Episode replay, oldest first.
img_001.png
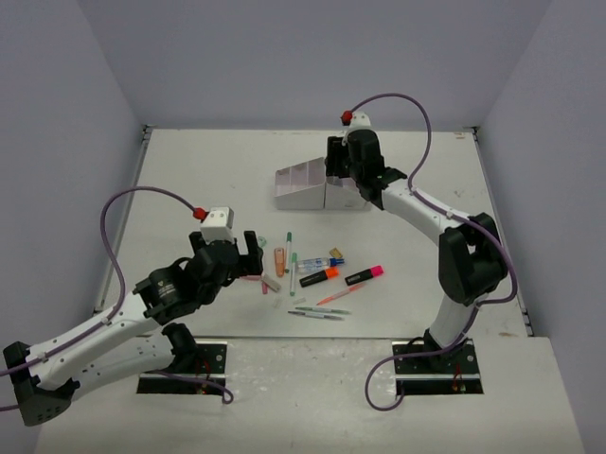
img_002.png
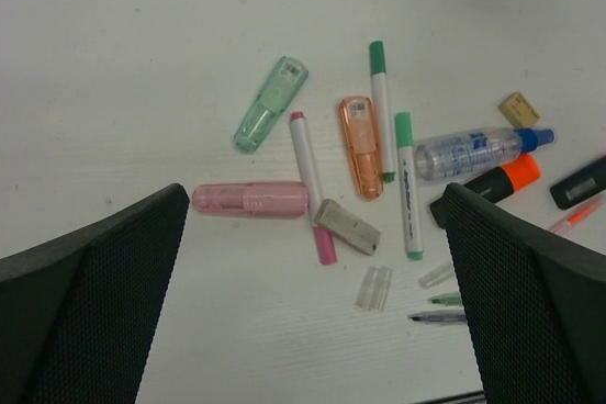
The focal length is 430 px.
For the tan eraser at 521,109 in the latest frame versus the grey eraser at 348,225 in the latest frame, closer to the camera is the grey eraser.
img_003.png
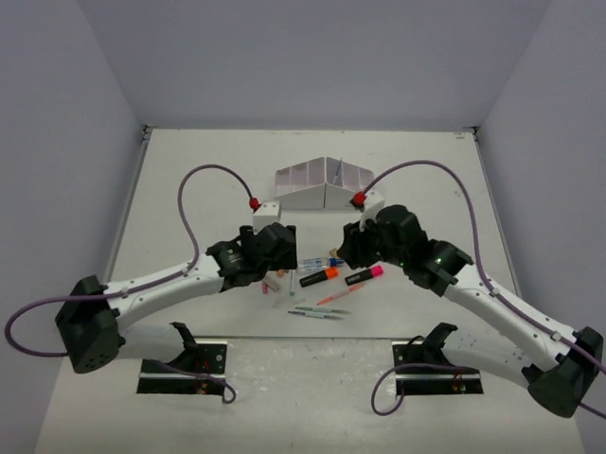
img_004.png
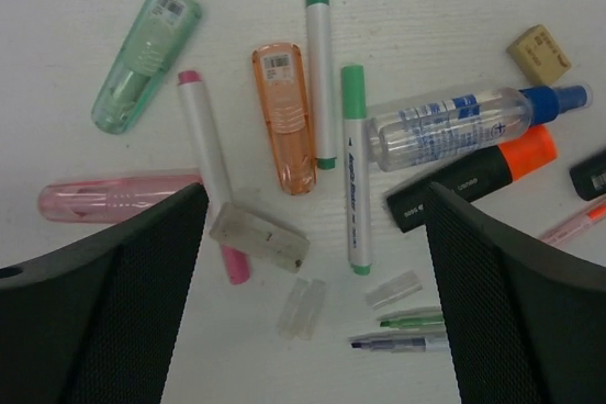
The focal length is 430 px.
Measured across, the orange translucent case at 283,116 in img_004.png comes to 2.5 cm.
